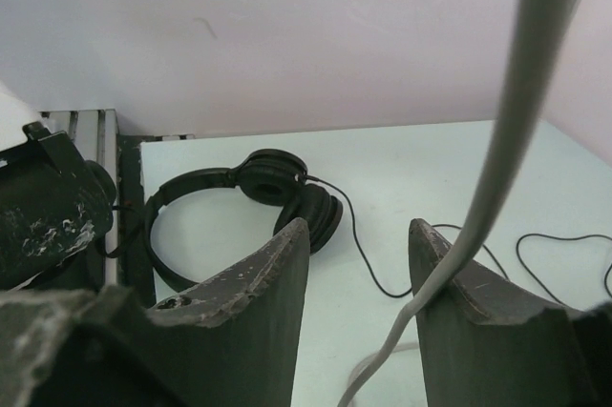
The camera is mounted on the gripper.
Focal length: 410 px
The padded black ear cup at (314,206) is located 224 millimeters from the end effector's fingertips.
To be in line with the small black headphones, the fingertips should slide 87 millimeters left.
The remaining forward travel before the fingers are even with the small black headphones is 179 millimeters.
